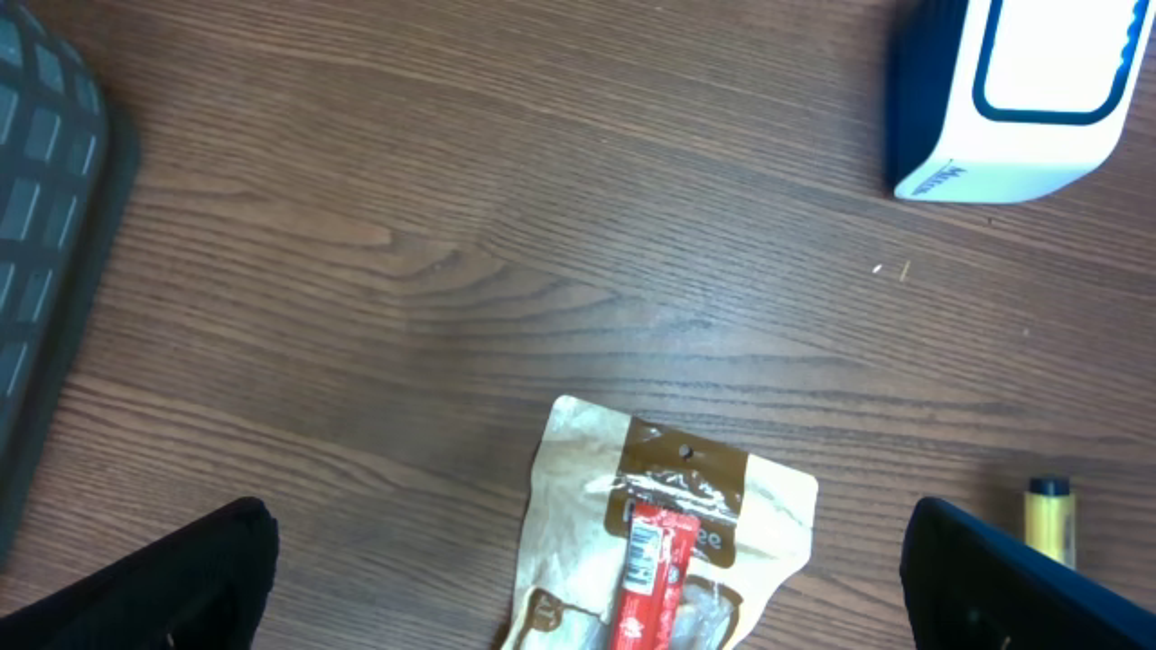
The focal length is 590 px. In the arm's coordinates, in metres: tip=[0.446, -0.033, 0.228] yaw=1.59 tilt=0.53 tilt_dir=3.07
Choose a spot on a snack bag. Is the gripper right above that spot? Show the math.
Snack bag: pixel (627, 475)
Where the gripper would land: (555, 416)
Gap right in the picture ~ 0.039 m
Gap up in the picture ~ -0.030 m
Picture right, in the arm's axes = (cos(yaw), sin(yaw)) = (cos(1.59), sin(1.59)) = (-0.019, 1.000)
Picture up, in the arm's axes = (-sin(yaw), cos(yaw)) = (-1.000, -0.019)
Move = gap right * picture right + gap up * picture up = 0.039 * (-0.019, 1.000) + (-0.030) * (-1.000, -0.019) = (0.029, 0.040) m
New position = tip + move = (0.446, -0.033) + (0.029, 0.040) = (0.475, 0.007) m
Distance to move = sqrt(0.029**2 + 0.040**2) = 0.049 m
Lined up (within 0.02 m)? 0.049 >= 0.02, so no
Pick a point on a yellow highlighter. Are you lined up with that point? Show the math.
Yellow highlighter: pixel (1050, 499)
Where the gripper would land: (555, 416)
Gap right in the picture ~ 0.270 m
Gap up in the picture ~ -0.041 m
Picture right, in the arm's axes = (cos(yaw), sin(yaw)) = (cos(1.59), sin(1.59)) = (-0.019, 1.000)
Picture up, in the arm's axes = (-sin(yaw), cos(yaw)) = (-1.000, -0.019)
Move = gap right * picture right + gap up * picture up = 0.270 * (-0.019, 1.000) + (-0.041) * (-1.000, -0.019) = (0.036, 0.271) m
New position = tip + move = (0.446, -0.033) + (0.036, 0.271) = (0.482, 0.238) m
Distance to move = sqrt(0.036**2 + 0.271**2) = 0.273 m
Lined up (within 0.02 m)? 0.273 >= 0.02, so no
